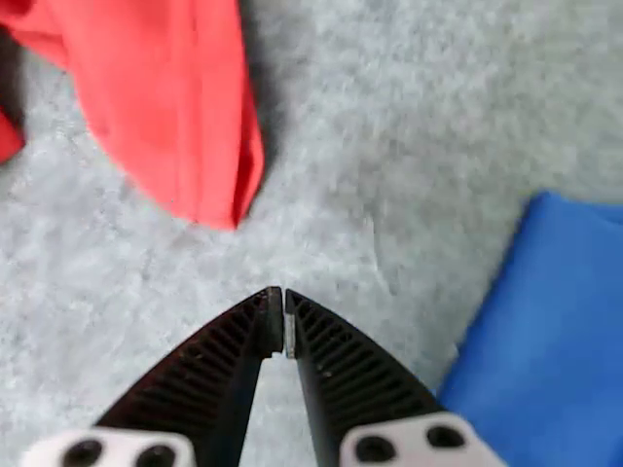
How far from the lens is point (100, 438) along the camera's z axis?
73 mm

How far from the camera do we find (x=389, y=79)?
0.444 ft

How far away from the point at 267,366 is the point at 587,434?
136 mm

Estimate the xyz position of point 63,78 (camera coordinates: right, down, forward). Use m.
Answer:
(-0.072, -0.045, 0.135)

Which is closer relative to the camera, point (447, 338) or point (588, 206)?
point (588, 206)

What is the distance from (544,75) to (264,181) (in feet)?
0.303

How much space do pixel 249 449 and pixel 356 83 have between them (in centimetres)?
16.2

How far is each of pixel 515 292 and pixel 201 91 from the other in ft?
0.416

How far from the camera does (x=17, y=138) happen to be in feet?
0.455

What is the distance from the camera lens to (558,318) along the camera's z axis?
16.2 cm

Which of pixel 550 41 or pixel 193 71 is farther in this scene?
pixel 550 41

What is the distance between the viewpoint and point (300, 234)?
155mm

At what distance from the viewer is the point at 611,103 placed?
0.138m

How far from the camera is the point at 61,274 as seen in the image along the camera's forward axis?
0.162m

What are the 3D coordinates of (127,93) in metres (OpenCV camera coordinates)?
(-0.041, -0.032, 0.106)

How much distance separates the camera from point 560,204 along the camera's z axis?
14.6 centimetres
